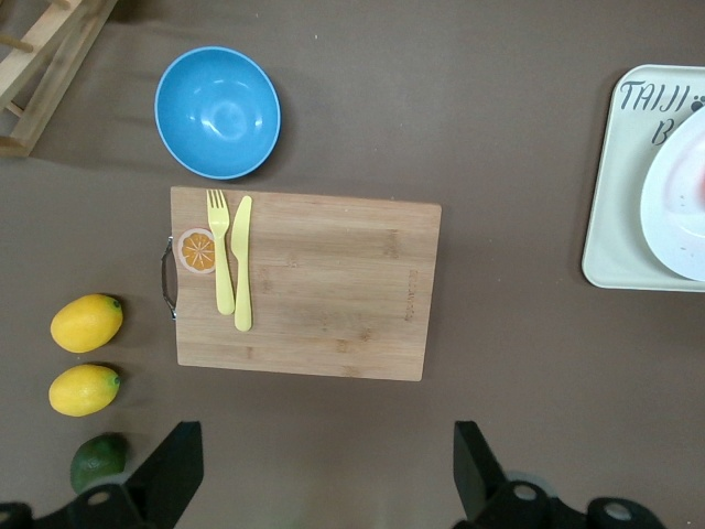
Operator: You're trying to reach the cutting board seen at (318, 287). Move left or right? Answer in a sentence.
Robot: To reach the cutting board seen at (318, 287), the hand has to go left.
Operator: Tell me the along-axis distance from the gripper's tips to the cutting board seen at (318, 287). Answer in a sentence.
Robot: The cutting board seen at (318, 287) lies ahead of the gripper tips, along the gripper axis, by 14.9 in.
